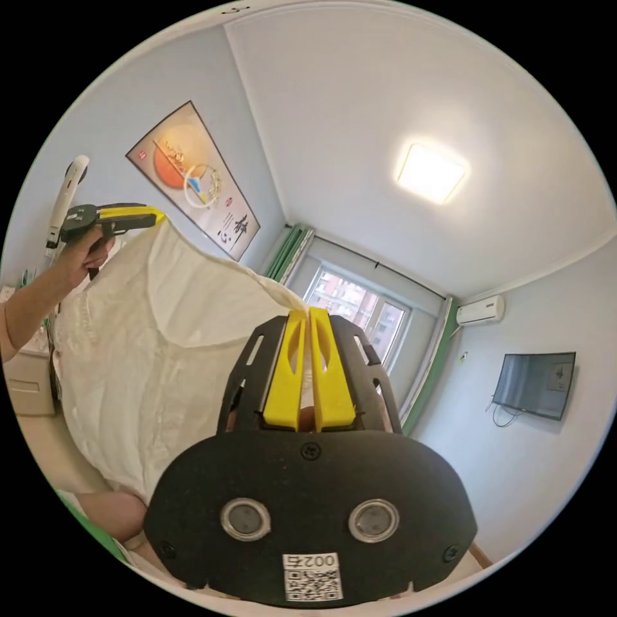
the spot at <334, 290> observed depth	3.65 m.
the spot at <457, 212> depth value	1.46 m.
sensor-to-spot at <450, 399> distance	2.35 m.
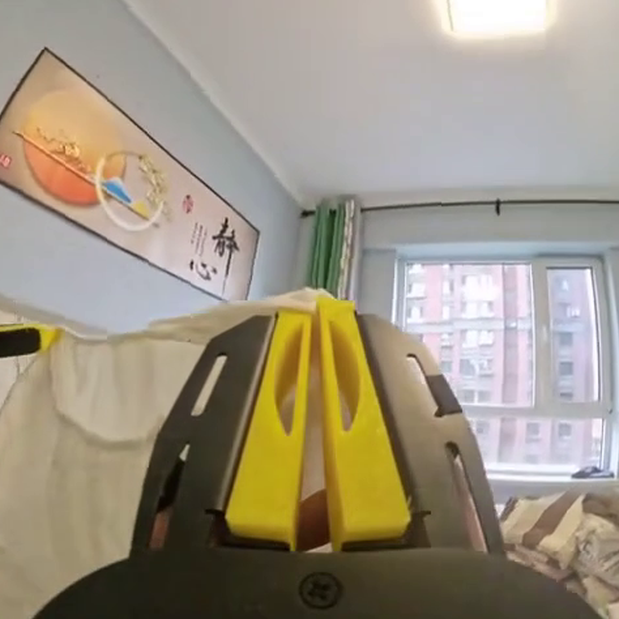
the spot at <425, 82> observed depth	2.15 m.
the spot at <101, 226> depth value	1.81 m.
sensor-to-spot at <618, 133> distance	2.00 m.
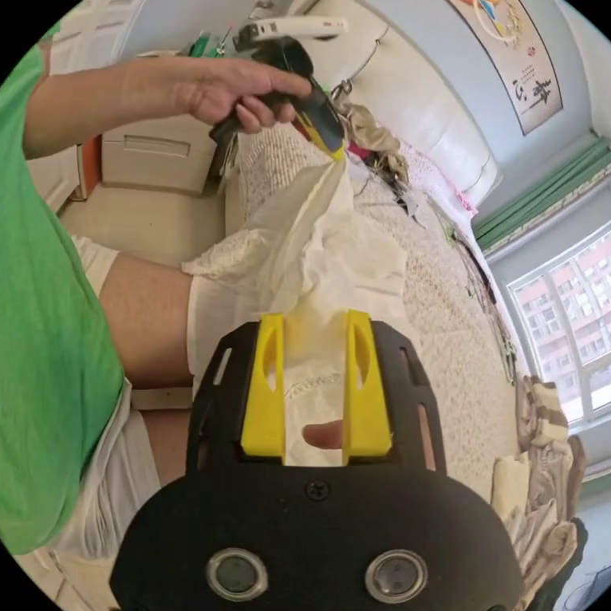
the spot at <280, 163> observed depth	0.56 m.
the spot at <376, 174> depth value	0.85 m.
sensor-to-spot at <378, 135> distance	0.73 m.
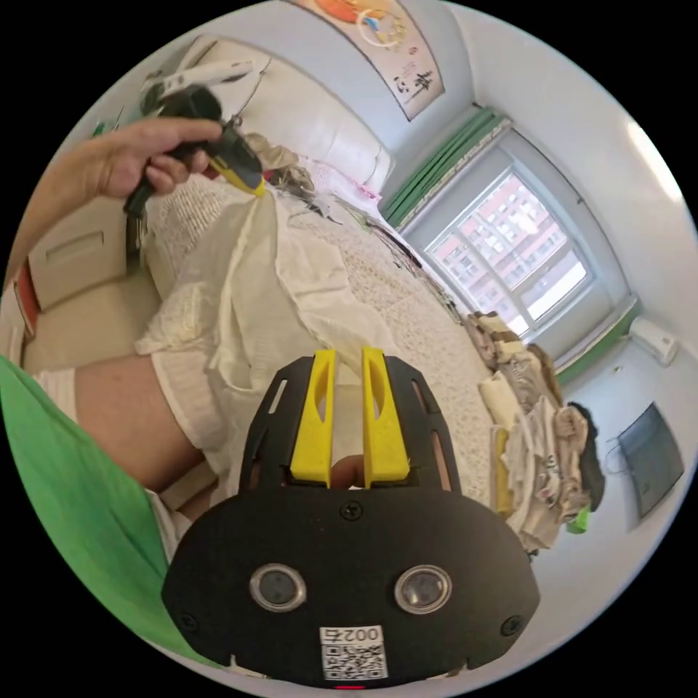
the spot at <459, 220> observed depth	2.42 m.
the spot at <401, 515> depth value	0.04 m.
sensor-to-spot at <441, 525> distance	0.04 m.
